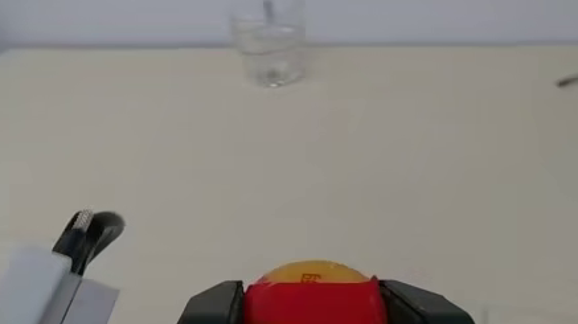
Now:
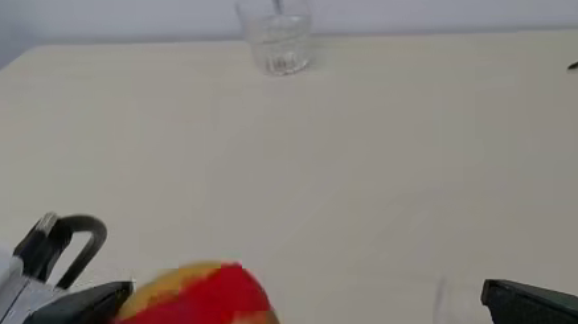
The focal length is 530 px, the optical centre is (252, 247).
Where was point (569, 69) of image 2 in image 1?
[557, 86]
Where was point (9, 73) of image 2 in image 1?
out of view
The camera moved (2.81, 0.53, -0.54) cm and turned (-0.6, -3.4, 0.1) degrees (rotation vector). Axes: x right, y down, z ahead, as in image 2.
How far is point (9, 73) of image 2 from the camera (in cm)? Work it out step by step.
Same point in image 1: out of view, so can't triangulate
Depth ≈ 82.2 cm
